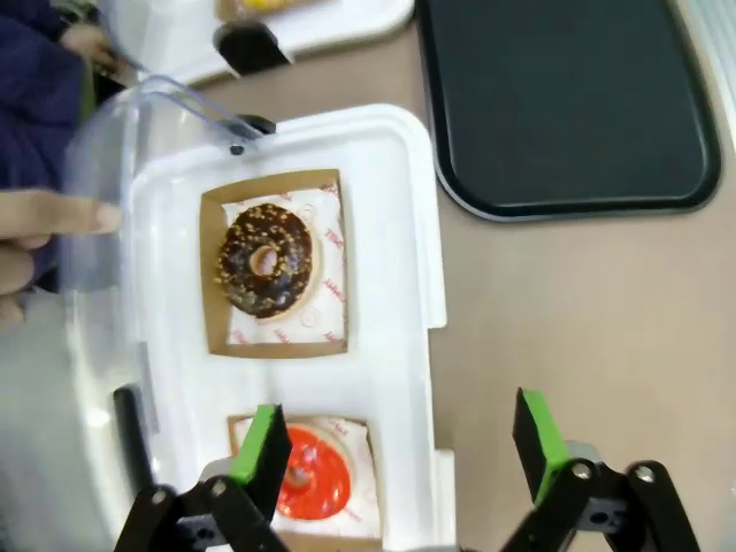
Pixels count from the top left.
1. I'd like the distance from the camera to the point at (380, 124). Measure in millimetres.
320 millimetres
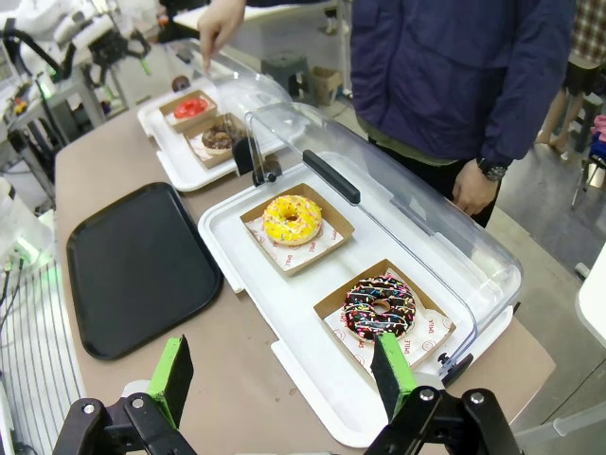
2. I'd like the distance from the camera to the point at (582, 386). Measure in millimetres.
988 millimetres
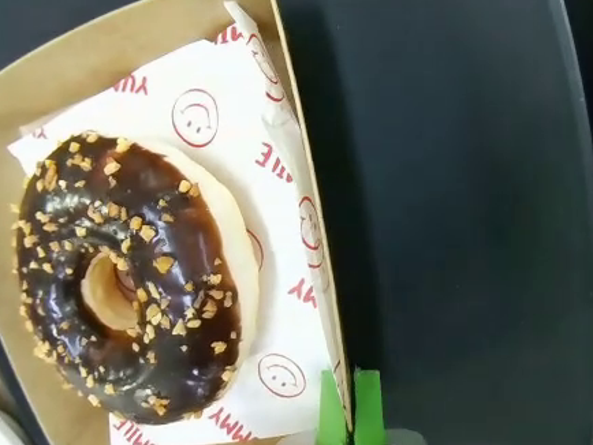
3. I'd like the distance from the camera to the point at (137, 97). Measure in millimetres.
141 millimetres
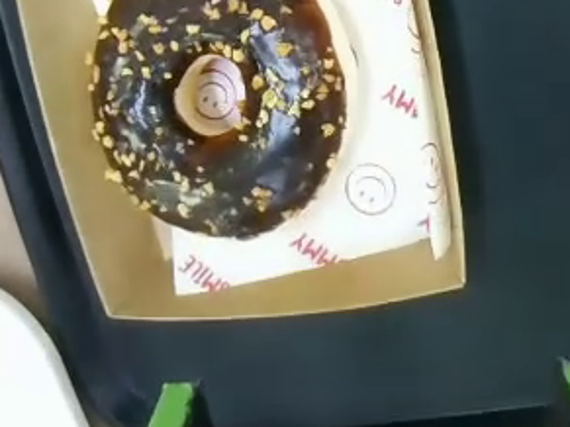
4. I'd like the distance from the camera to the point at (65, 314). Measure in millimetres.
292 millimetres
